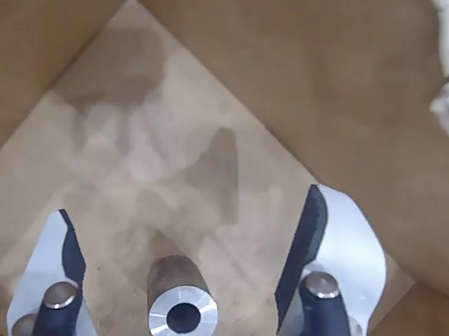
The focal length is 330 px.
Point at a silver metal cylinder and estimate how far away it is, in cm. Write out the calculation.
Pixel: (183, 312)
Opposite edges: (147, 304), (214, 301)
Apparent span = √((214 - 147)² + (304 - 301)²) = 67 px
Physical span ≈ 3.5 cm
Distance from the camera = focal length × physical span / apparent span = 330 × 3.5 / 67 = 17.2 cm
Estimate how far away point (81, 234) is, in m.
0.210
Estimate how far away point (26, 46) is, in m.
0.135
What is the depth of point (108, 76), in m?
0.197
